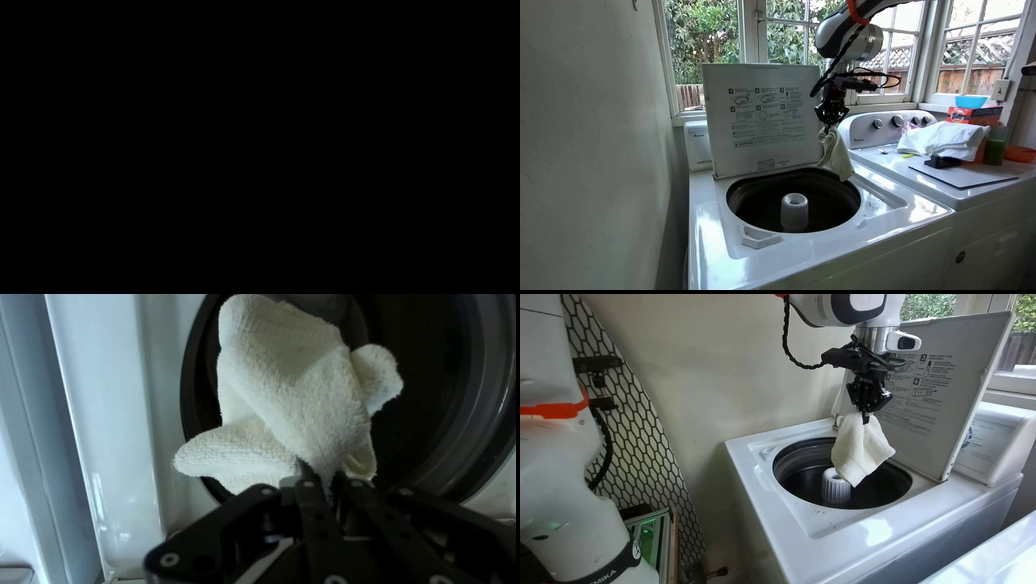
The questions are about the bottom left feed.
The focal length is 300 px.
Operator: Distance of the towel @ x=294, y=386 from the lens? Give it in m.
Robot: 0.146 metres
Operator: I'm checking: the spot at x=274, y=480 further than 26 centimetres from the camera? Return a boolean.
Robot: false
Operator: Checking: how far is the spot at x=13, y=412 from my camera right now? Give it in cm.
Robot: 31.5 centimetres
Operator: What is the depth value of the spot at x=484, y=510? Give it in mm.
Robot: 445 millimetres
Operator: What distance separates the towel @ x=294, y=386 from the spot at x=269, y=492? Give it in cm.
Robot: 5.6 centimetres
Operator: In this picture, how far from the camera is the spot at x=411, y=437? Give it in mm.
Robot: 592 millimetres
